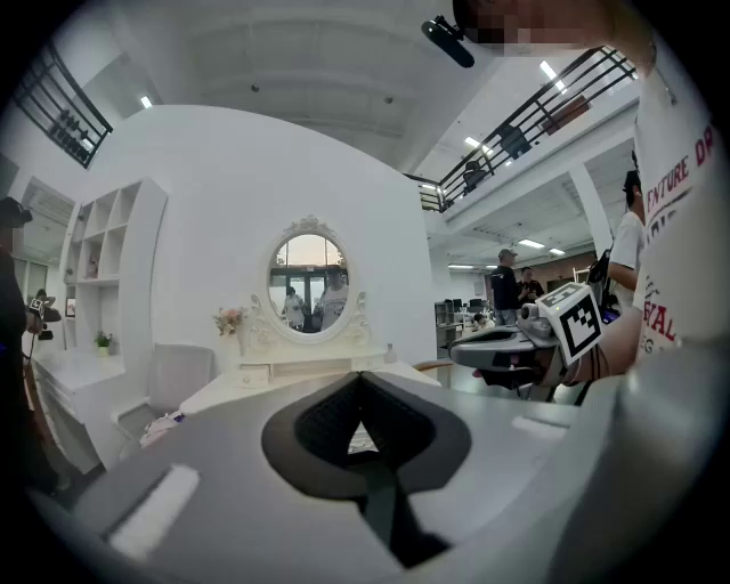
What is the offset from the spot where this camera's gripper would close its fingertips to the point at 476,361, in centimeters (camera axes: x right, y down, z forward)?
(13.1, 3.3, 6.9)

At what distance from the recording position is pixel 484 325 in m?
3.241

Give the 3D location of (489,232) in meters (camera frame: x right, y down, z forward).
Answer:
(2.989, -1.366, 3.376)

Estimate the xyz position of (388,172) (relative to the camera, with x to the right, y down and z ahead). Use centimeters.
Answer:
(20.7, -92.0, 118.6)

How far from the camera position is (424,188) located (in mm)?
3345

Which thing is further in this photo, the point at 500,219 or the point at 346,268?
the point at 500,219

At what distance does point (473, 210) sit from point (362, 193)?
261.5cm

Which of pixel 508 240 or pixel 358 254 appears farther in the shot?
pixel 508 240

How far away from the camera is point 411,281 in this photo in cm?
109.5

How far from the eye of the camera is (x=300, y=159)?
0.995 m

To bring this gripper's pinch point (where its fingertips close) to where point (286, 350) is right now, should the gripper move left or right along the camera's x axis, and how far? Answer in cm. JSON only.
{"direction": "left", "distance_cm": 40.0}

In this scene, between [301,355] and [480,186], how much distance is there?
11.247 ft

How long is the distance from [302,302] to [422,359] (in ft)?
2.716

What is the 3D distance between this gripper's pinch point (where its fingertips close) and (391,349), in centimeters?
87.6

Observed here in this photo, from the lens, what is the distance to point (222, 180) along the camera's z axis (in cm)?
83.5

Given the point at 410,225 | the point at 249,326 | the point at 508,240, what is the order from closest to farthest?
the point at 249,326
the point at 410,225
the point at 508,240

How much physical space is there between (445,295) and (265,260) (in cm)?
394.7

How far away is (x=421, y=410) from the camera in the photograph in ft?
0.203

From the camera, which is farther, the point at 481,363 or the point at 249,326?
the point at 249,326

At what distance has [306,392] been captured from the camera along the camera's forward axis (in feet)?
0.251

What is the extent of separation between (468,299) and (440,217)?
2230 millimetres

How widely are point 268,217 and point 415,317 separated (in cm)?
109.6

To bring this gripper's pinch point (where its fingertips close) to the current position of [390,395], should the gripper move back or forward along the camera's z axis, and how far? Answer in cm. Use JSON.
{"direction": "back", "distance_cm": 3.2}

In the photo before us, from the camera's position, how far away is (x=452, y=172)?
284.6cm

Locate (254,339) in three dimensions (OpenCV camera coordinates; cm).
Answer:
(-55.3, 25.4, 79.3)

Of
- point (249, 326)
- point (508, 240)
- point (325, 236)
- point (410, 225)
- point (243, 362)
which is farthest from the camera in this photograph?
point (508, 240)

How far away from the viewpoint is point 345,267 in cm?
100.9
